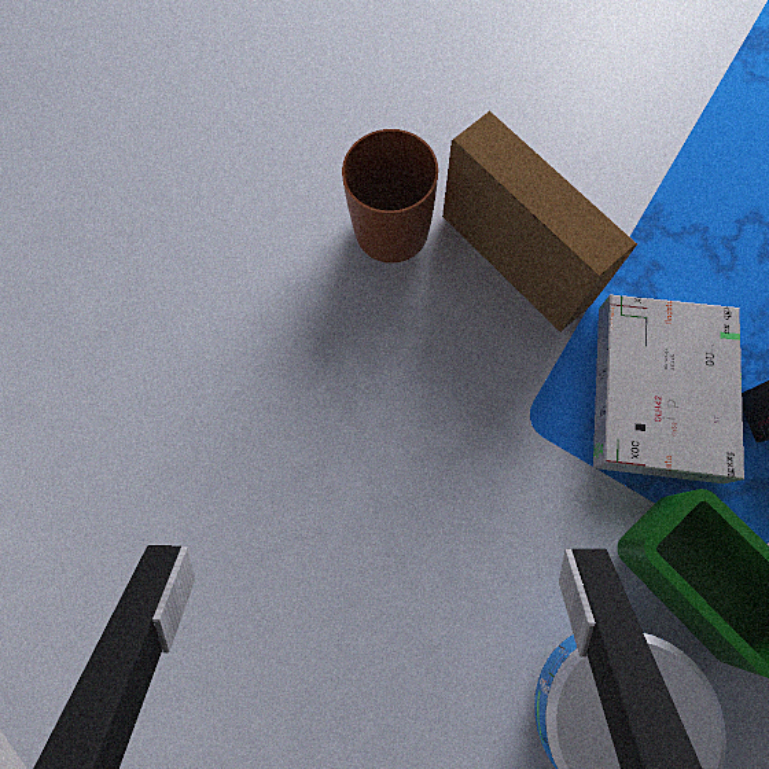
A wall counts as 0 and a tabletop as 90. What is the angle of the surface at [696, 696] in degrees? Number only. 90
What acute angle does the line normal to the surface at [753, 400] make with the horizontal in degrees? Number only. 0
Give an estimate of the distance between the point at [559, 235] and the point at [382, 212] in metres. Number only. 0.09
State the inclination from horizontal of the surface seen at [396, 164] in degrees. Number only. 88
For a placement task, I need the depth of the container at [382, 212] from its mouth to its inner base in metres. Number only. 0.06
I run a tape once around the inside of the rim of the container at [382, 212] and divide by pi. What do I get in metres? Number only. 0.05
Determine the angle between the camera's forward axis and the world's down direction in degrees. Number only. 16
